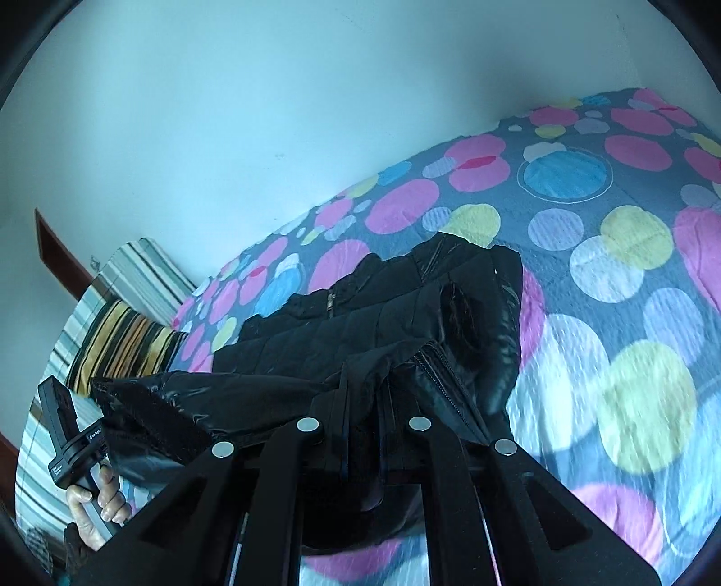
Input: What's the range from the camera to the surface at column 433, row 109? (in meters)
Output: About 0.542m
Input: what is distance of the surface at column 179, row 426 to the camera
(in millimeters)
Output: About 133mm
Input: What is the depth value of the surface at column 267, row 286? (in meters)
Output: About 0.632m
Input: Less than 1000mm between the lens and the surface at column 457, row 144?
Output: Yes
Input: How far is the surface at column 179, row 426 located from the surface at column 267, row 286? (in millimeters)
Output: About 524mm
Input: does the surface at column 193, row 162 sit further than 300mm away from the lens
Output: Yes
